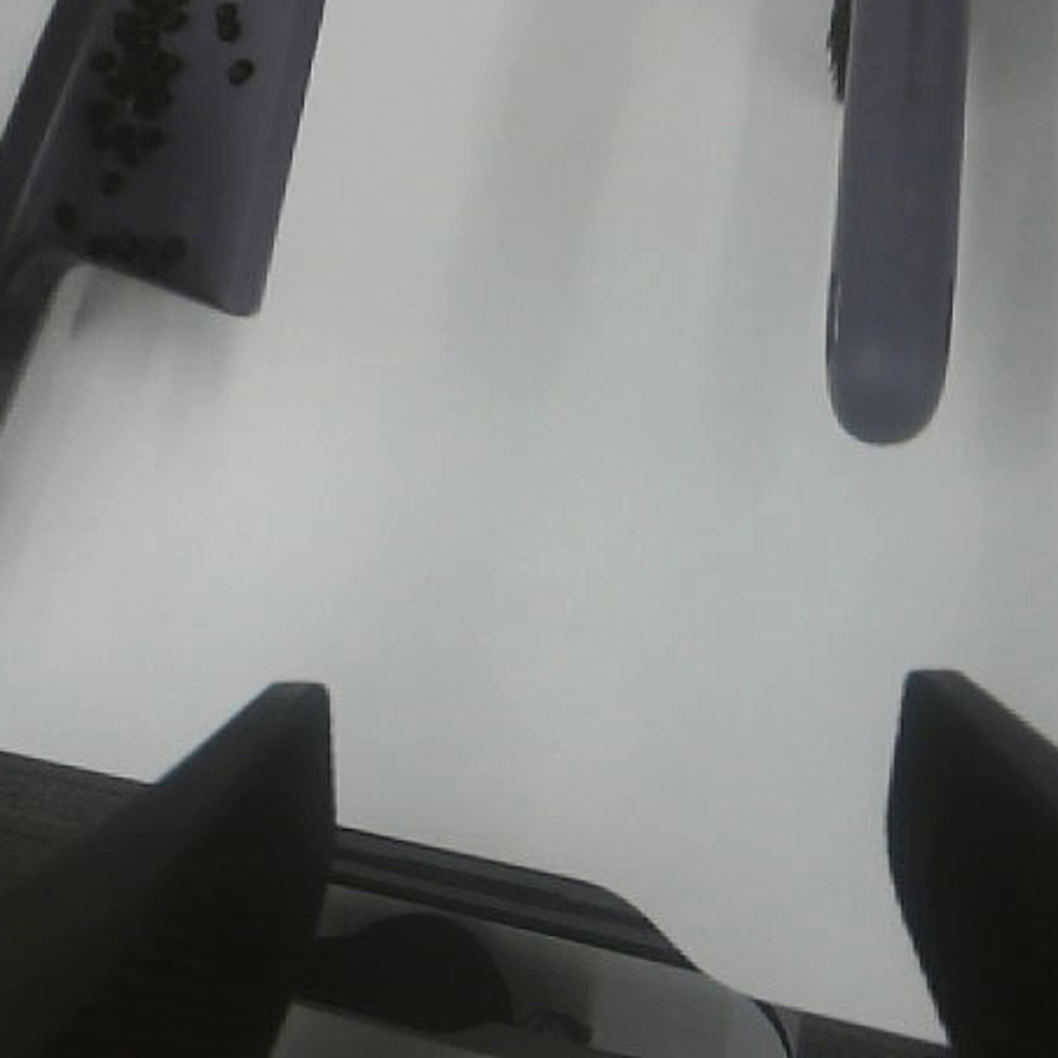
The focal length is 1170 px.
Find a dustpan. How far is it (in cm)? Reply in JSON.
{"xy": [162, 125], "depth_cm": 46.5}
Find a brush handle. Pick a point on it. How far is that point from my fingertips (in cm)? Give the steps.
Where the fingertips would meet: pixel (606, 760), depth ≈ 12.0 cm
Brush handle: pixel (897, 242), depth ≈ 26.6 cm
Forward = object depth - fingertip depth = 26.6 - 12.0 = 14.6 cm
Right of the fingertips ≈ 6.6 cm
Down from the fingertips ≈ -8.0 cm
Distance = √(forward² + right² + down²) = √(14.6² + 6.6² + (-8.0)²) = 17.9 cm
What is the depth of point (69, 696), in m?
0.449
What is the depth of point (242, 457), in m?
0.444
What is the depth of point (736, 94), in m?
0.416
